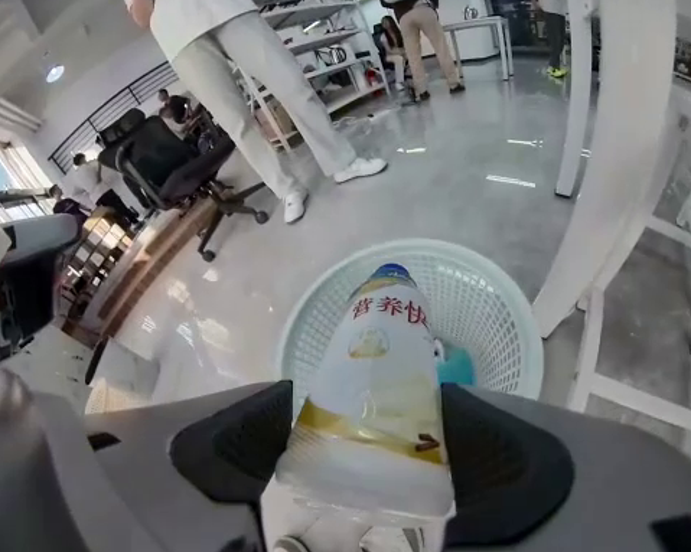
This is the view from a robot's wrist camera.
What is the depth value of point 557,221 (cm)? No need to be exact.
It's 46 cm away.

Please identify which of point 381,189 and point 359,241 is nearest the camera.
Looks like point 359,241.

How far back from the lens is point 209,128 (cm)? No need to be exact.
The depth is 237 cm.

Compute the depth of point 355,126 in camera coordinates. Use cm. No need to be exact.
182 cm, roughly.

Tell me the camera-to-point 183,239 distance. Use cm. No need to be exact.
The depth is 165 cm.

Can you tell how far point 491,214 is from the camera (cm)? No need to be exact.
58 cm.

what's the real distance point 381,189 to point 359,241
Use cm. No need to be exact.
Roughly 32 cm.

